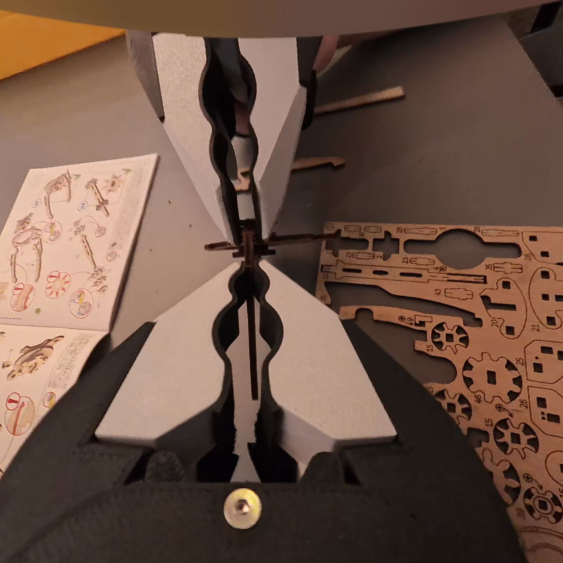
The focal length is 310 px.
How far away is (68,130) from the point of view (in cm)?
30.2

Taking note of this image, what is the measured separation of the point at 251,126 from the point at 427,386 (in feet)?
0.473

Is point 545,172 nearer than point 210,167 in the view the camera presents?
No

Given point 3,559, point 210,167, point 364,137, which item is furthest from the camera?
point 364,137

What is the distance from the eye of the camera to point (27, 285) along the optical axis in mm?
229

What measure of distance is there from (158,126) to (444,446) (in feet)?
1.008

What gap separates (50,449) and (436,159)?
23.5 cm

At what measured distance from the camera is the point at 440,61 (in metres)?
0.242

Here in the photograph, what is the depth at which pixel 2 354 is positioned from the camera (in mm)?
194

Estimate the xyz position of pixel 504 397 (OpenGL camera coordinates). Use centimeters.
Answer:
(9.9, -5.3, -15.1)

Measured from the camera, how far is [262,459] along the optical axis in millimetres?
158

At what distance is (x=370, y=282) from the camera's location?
18.4 centimetres

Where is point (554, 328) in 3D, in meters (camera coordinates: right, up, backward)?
(0.126, -0.023, -0.160)

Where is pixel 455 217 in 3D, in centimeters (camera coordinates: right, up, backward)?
(9.8, 3.6, -19.3)

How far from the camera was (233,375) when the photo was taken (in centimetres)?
17.7

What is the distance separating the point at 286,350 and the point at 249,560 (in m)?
0.047

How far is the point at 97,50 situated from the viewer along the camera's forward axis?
0.350 metres

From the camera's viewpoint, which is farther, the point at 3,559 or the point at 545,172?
the point at 545,172

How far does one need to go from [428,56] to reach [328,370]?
0.267 metres

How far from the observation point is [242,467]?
158 mm

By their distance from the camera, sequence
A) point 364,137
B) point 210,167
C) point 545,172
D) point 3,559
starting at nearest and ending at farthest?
point 3,559
point 210,167
point 545,172
point 364,137

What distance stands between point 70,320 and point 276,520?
22.1 cm

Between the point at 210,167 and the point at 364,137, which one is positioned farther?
the point at 364,137
